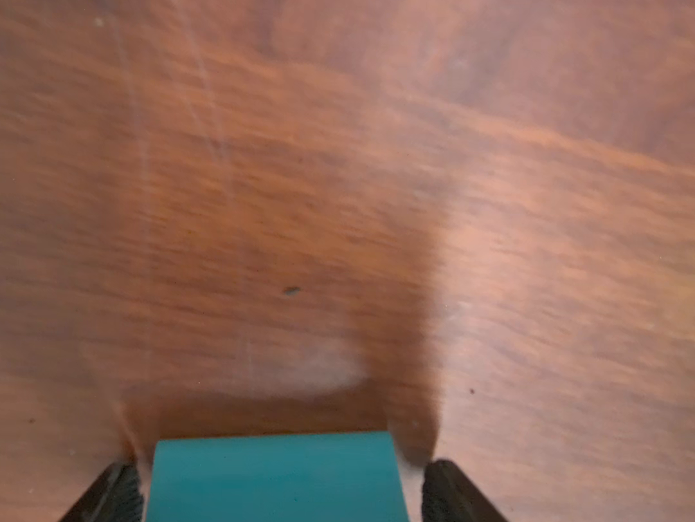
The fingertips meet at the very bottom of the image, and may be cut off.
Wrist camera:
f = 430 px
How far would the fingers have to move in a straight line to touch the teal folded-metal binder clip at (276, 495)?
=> Roughly 1.5 centimeters
